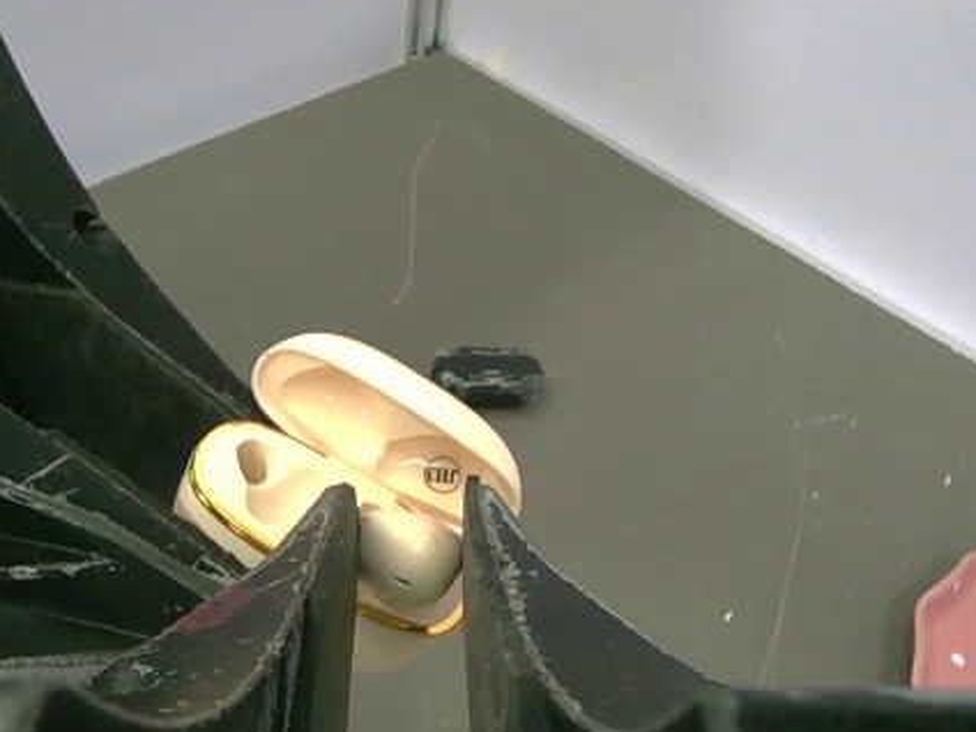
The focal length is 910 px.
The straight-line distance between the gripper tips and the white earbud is 7 millimeters.
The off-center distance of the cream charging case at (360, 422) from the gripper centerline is 9 millimeters to the left.
